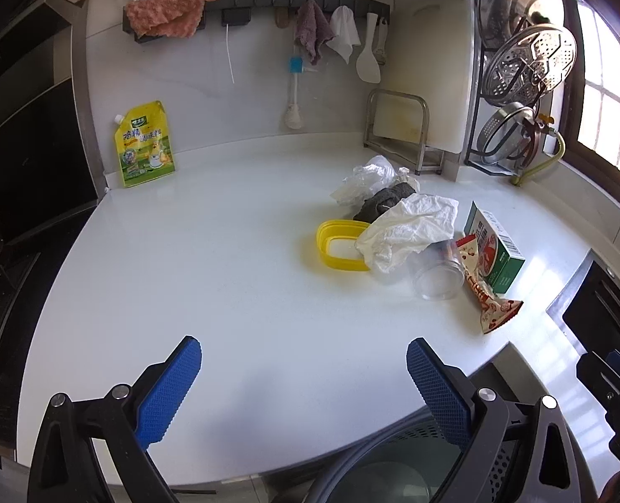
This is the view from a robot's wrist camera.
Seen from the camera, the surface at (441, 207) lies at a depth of 225 millimetres.
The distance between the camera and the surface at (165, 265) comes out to 253 millimetres.
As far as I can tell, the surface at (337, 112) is 583 millimetres from the camera.
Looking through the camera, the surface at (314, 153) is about 571 millimetres away.
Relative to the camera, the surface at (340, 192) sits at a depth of 255 millimetres.
